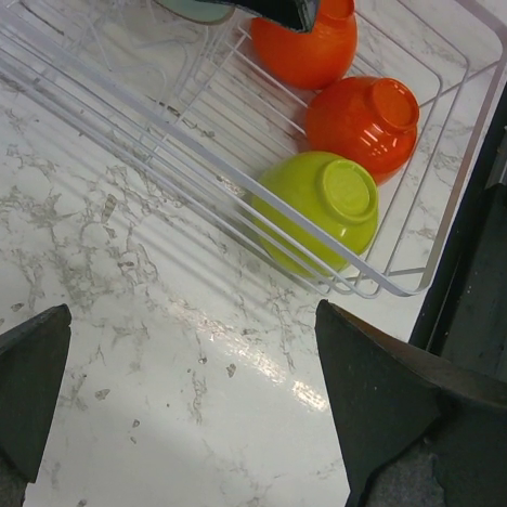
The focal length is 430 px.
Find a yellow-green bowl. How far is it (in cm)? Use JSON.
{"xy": [326, 186], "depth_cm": 31.6}
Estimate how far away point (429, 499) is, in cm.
7.9
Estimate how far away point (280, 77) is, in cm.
41.6
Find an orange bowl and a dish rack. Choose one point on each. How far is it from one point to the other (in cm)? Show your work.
Orange bowl: at (312, 60), depth ~ 39.5 cm
Dish rack: at (174, 94), depth ~ 40.3 cm
Offset in the image plane ~ 13.3 cm
Depth offset = 40.3 - 39.5 = 0.8 cm
Total distance = sqrt(offset in the image plane**2 + depth offset**2) = sqrt(13.3**2 + 0.8**2) = 13.3 cm
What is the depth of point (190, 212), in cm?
37.5
